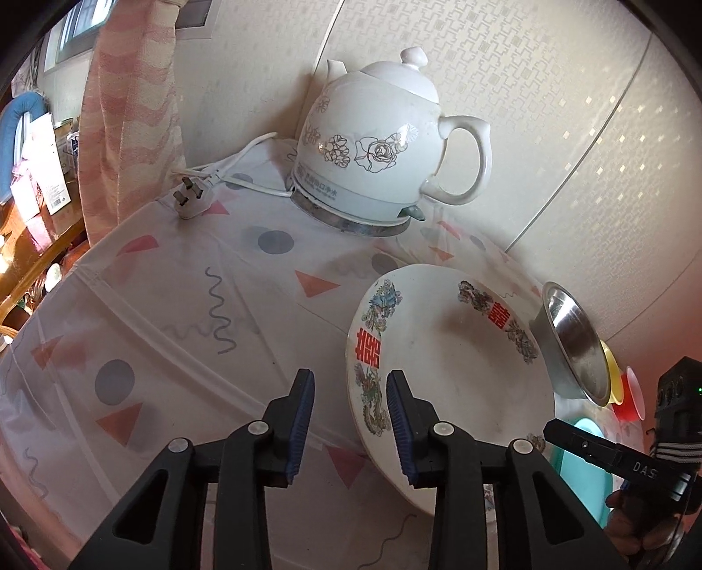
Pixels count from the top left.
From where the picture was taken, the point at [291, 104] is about 32 centimetres away.
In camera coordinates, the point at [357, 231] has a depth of 26 centimetres.
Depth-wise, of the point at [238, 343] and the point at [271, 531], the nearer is the point at [271, 531].
